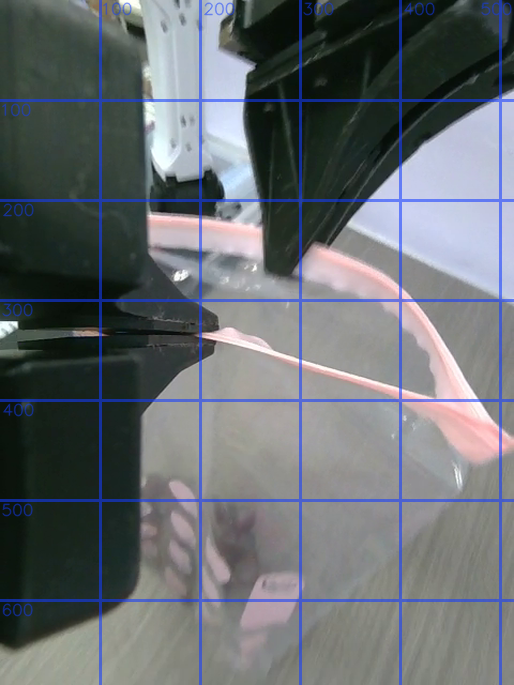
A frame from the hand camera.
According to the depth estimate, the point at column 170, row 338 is 4.0 inches from the camera.
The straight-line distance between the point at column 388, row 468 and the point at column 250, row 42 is 15.4 inches.
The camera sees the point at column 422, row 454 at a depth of 17.4 inches.
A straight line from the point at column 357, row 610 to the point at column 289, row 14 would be 16.7 inches long.
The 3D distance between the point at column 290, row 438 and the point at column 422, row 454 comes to 5.7 inches.
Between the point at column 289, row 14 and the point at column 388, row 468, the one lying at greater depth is the point at column 388, row 468.
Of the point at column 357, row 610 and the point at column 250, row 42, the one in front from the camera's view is the point at column 250, row 42.
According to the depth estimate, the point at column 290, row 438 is 16.5 inches from the camera.
